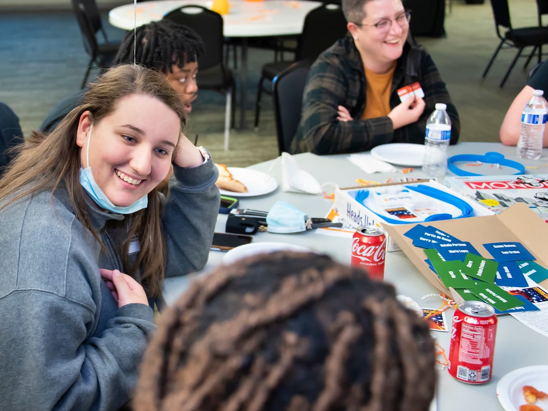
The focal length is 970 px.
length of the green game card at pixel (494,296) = 0.09 m
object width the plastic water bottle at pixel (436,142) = 0.06 m
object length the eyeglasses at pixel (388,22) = 0.14 m
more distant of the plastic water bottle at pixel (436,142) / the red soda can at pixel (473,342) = the plastic water bottle
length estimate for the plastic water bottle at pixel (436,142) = 0.17 m
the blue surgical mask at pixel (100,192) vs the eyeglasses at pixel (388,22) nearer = the blue surgical mask
